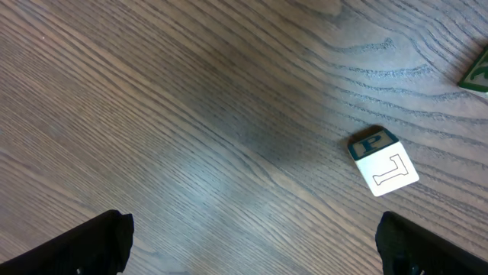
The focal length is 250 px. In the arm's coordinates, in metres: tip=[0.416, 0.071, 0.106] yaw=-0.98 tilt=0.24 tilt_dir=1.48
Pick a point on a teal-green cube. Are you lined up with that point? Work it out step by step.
Teal-green cube: at (473, 82)
Where the gripper would land: (269, 139)
Offset right in the image ~ 0.122 m
Offset up in the image ~ 0.049 m
Image right, in the arm's axes = (cos(yaw), sin(yaw)) = (cos(-0.98), sin(-0.98)) = (0.557, -0.830)
Image up, in the arm's axes = (-sin(yaw), cos(yaw)) = (0.830, 0.557)
Move = offset right * image right + offset up * image up = 0.122 * (0.557, -0.830) + 0.049 * (0.830, 0.557) = (0.109, -0.074) m
Goal = tip + move = (0.416, 0.071) + (0.109, -0.074) = (0.525, -0.003) m
Distance to move = sqrt(0.109**2 + (-0.074)**2) = 0.132 m
Lined up (within 0.02 m)? 0.132 >= 0.02, so no
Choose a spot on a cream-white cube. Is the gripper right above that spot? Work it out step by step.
Cream-white cube: at (378, 153)
Where the gripper would land: (269, 139)
Offset right in the image ~ 0.072 m
Offset up in the image ~ 0.005 m, ignoring height (the point only appears below the landing spot because of the viewpoint)
Image right, in the arm's axes = (cos(yaw), sin(yaw)) = (cos(-0.98), sin(-0.98)) = (0.557, -0.830)
Image up, in the arm's axes = (-sin(yaw), cos(yaw)) = (0.830, 0.557)
Move = offset right * image right + offset up * image up = 0.072 * (0.557, -0.830) + 0.005 * (0.830, 0.557) = (0.044, -0.057) m
Goal = tip + move = (0.416, 0.071) + (0.044, -0.057) = (0.460, 0.014) m
Distance to move = sqrt(0.044**2 + (-0.057)**2) = 0.072 m
Lined up (within 0.02 m)? 0.072 >= 0.02, so no
